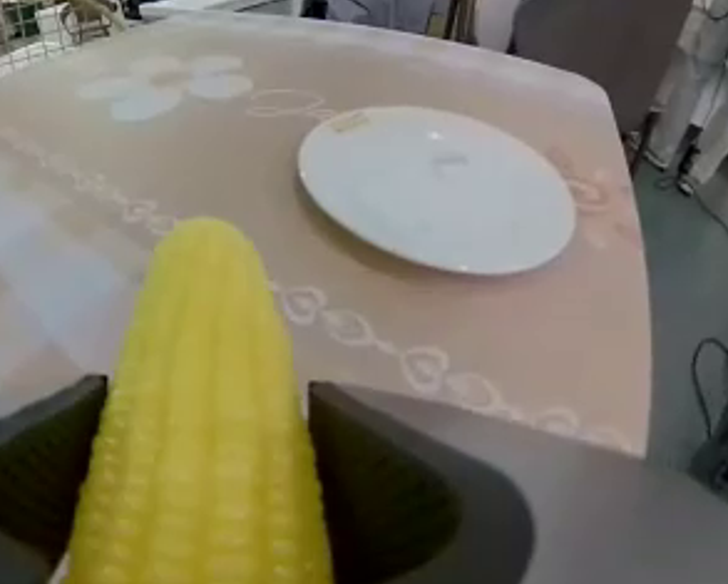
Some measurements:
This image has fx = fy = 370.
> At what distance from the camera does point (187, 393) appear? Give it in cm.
8.3
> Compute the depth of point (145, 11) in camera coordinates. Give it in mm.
1201
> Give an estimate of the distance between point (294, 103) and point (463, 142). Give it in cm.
13.1
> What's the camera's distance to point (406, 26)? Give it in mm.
1184
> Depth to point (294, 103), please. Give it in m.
0.270
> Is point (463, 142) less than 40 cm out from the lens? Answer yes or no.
yes
